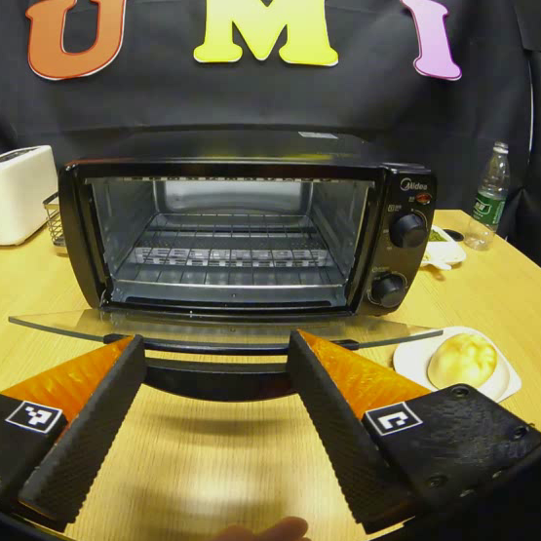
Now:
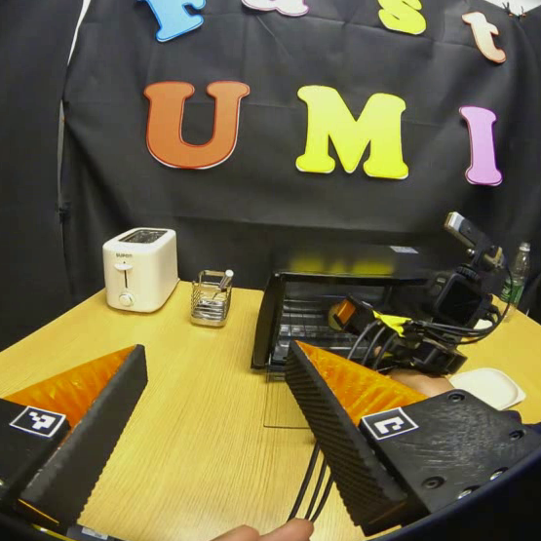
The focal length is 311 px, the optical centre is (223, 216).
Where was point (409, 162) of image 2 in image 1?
[339, 48]
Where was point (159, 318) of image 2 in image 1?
[26, 250]
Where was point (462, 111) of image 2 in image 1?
[404, 1]
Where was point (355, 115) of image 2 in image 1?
[266, 1]
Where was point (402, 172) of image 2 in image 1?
[330, 58]
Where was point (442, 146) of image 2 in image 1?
[380, 34]
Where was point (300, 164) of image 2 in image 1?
[199, 54]
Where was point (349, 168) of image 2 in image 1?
[261, 55]
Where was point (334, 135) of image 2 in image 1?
[240, 21]
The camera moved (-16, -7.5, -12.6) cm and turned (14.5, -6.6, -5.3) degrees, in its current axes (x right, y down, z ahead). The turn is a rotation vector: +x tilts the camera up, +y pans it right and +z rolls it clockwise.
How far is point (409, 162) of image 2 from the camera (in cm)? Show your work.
Same point in image 1: (339, 48)
Lens distortion: too large to triangulate
Depth ≈ 76.3 cm
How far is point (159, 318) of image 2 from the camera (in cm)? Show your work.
Same point in image 1: (26, 250)
Lens distortion: too large to triangulate
Depth ≈ 55.9 cm
